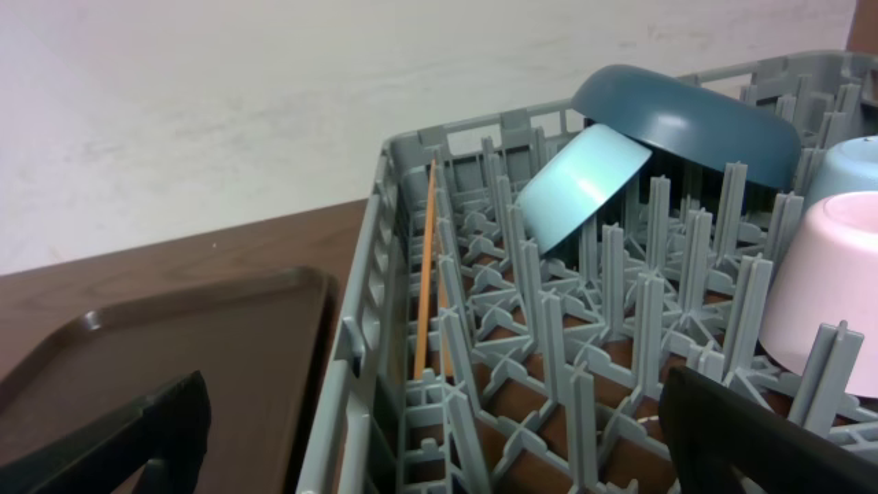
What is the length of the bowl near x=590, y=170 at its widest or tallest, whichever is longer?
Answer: 10 centimetres
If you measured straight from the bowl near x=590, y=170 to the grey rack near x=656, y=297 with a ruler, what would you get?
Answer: 11 centimetres
